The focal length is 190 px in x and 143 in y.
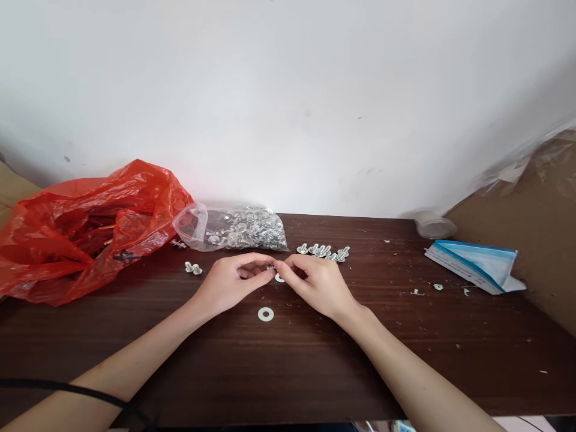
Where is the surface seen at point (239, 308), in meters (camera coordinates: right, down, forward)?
(-0.069, 0.171, 0.259)

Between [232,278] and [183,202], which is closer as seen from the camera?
[232,278]

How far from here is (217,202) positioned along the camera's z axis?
0.400 meters

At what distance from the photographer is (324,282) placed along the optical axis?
0.230 metres

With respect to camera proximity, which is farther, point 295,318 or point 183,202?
point 183,202

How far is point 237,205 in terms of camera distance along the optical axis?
0.415m

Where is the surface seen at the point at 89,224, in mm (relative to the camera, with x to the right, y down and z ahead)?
(-390, 22, 335)

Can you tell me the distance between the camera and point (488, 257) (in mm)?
377

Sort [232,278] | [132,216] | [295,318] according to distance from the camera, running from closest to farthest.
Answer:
1. [232,278]
2. [295,318]
3. [132,216]

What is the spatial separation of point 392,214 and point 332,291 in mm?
372

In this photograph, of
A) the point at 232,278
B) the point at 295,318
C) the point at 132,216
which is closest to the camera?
the point at 232,278

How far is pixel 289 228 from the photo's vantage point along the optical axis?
1.396ft

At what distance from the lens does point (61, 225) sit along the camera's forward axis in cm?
27.4

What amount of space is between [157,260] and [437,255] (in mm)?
517

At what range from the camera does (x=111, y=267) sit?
239 millimetres

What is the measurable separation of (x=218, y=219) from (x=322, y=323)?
0.297 meters

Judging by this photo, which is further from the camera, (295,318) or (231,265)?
(295,318)

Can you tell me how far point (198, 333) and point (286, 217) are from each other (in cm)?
32.2

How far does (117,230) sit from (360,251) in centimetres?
43.4

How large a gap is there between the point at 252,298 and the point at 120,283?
19.9 centimetres

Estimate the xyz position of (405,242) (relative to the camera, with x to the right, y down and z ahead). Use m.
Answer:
(0.251, 0.079, 0.457)

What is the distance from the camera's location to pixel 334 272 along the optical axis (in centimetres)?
24.4

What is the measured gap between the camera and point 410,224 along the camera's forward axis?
20.88 inches
